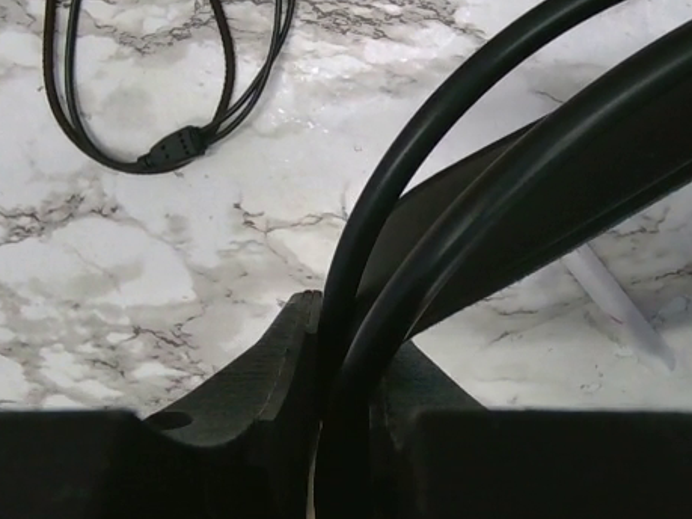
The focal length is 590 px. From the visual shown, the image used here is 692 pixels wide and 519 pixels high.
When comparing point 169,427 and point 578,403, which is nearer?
point 169,427

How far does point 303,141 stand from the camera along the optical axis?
0.275 m

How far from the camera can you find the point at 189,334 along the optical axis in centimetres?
31.8

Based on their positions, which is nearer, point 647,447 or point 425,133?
point 647,447

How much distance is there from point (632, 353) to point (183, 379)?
0.756 ft

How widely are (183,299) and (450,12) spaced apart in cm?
19.2

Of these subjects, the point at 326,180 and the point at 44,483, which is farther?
the point at 326,180

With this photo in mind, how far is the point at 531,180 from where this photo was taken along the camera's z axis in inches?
2.96

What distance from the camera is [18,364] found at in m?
0.345

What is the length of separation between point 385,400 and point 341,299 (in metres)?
0.034

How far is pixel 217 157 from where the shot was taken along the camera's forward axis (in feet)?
0.937

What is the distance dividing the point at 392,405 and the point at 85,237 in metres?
0.275

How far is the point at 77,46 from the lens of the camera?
0.927ft

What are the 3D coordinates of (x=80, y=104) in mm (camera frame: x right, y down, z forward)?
(-130, -76, 291)

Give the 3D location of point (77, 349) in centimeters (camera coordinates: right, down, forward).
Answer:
(-14.8, 4.9, 33.4)

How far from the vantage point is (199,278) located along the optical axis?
307 mm

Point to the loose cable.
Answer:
[172, 141]

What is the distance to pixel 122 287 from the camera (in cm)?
31.7
